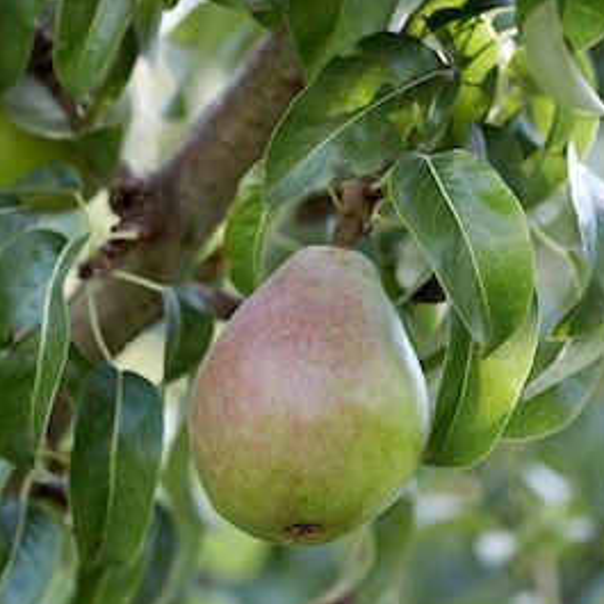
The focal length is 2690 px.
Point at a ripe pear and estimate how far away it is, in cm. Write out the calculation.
Pixel: (308, 404)
Edge pixels: (279, 543), (343, 249)
Size in pixels = √((343 − 279)² + (543 − 249)²) = 301 px
Actual size ≈ 8.7 cm
Distance = focal length × actual size ÷ size in pixels = 2690 × 8.7 ÷ 301 = 77.8 cm
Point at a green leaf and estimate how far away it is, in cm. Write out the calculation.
Pixel: (23, 340)
Edge pixels: (10, 461), (37, 231)
Size in pixels = √((37 − 10)² + (461 − 231)²) = 232 px
Actual size ≈ 7.2 cm
Distance = focal length × actual size ÷ size in pixels = 2690 × 7.2 ÷ 232 = 83.5 cm
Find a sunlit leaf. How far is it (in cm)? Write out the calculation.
Pixel: (115, 466)
Edge pixels: (108, 564), (121, 372)
Size in pixels = √((121 − 108)² + (564 − 372)²) = 192 px
Actual size ≈ 6.2 cm
Distance = focal length × actual size ÷ size in pixels = 2690 × 6.2 ÷ 192 = 86.9 cm
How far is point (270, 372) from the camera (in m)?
0.776
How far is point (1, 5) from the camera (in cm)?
91.8
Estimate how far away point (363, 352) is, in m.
0.784
